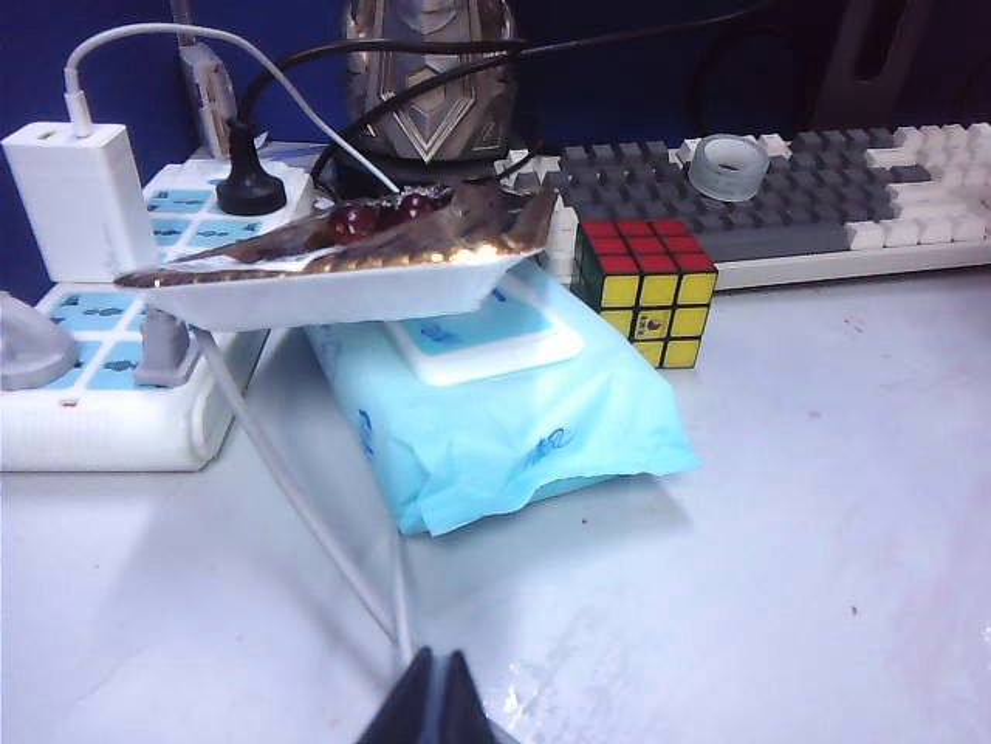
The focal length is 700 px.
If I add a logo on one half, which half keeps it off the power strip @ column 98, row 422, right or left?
right

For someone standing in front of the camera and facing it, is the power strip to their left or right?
right

